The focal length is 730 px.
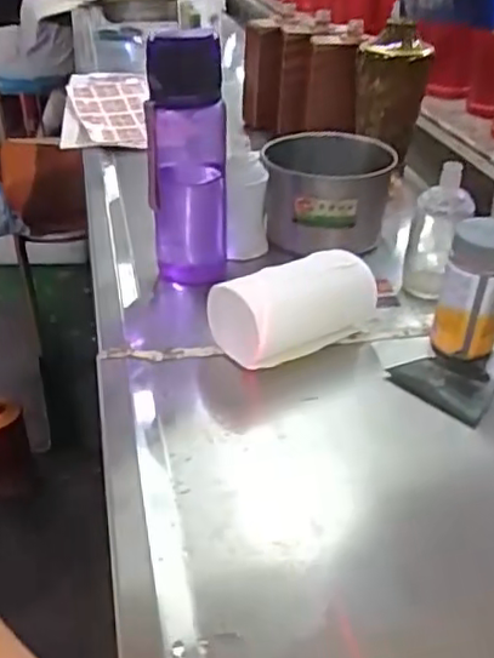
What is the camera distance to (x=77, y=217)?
1.495m

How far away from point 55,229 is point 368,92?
815 mm

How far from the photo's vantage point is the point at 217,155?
716 millimetres

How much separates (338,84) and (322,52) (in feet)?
0.155

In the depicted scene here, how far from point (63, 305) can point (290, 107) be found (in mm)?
1212

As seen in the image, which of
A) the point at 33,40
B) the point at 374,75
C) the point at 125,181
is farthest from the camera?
the point at 33,40

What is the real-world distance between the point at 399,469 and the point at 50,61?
2.065 metres

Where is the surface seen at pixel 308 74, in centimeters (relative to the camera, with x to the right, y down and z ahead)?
(8.3, -35.0, 102.5)

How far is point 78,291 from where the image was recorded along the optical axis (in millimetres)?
2067

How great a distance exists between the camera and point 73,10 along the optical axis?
208.7 centimetres

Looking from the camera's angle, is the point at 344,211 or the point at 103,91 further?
the point at 103,91

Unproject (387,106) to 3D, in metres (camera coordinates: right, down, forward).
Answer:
(0.171, -0.273, 0.917)

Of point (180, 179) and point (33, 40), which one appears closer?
point (180, 179)

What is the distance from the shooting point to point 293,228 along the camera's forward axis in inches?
30.40

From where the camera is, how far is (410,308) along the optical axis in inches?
27.69

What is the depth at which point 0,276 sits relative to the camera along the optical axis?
221.8cm

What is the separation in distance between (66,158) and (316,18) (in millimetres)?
634

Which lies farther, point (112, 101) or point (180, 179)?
point (112, 101)

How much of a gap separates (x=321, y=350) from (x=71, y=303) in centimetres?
156.1

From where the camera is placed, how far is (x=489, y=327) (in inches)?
23.63

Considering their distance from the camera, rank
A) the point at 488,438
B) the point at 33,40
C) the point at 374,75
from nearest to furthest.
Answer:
the point at 488,438, the point at 374,75, the point at 33,40

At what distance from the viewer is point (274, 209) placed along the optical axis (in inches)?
30.34

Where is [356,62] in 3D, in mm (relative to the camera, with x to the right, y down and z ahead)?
(138, -340, 956)
